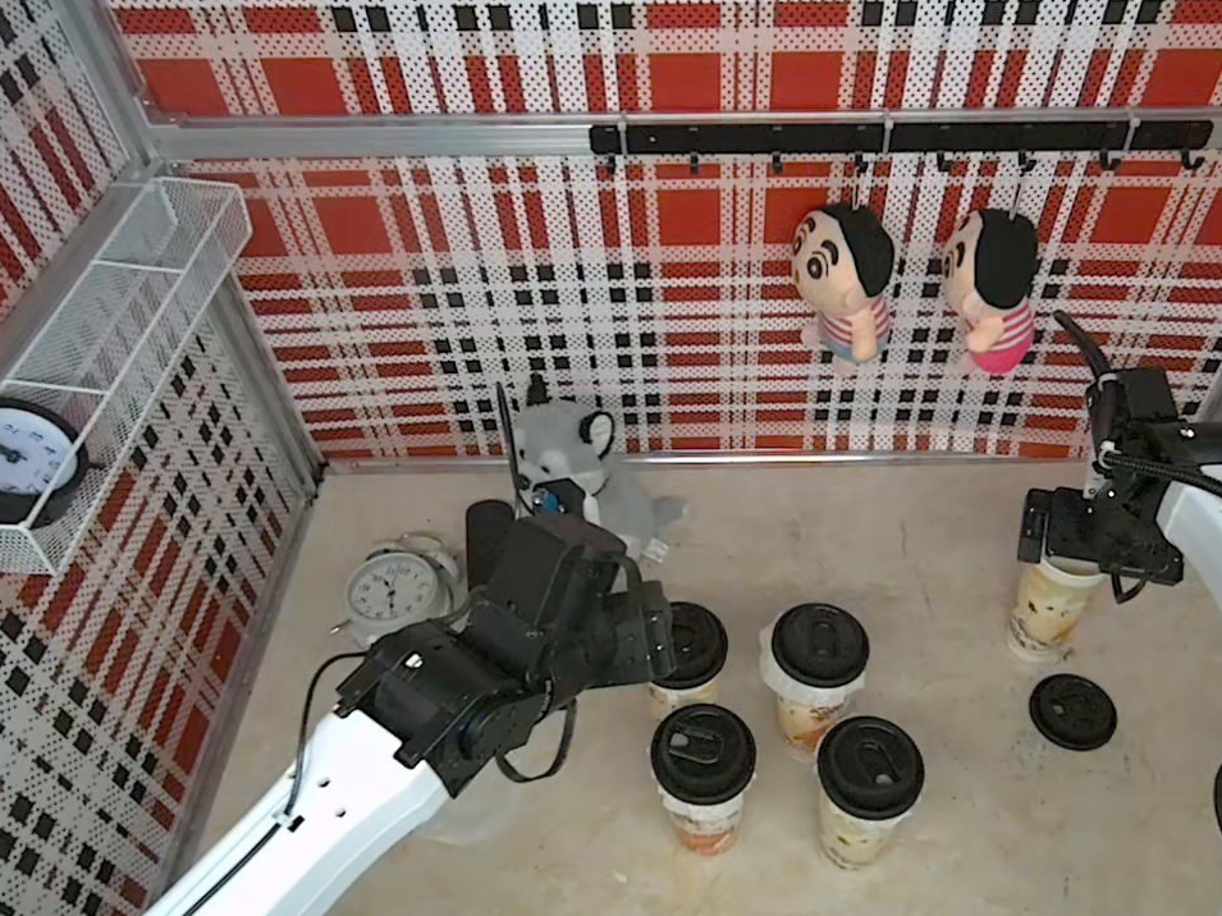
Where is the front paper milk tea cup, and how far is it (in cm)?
(667, 699), 85.0 cm
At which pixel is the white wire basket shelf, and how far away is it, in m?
(110, 343), 0.817 m
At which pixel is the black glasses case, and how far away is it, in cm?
(489, 529), 115.6 cm
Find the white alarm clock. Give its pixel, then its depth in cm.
(407, 581), 106.4 cm
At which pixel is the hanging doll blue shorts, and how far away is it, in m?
(843, 255), 0.929 m
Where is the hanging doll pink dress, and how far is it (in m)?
(993, 261), 0.935 m
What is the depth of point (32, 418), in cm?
66.9
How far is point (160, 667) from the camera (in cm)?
95.4
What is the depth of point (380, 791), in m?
0.448
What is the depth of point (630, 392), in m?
1.217
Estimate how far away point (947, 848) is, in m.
0.926
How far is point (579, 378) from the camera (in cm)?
119.2
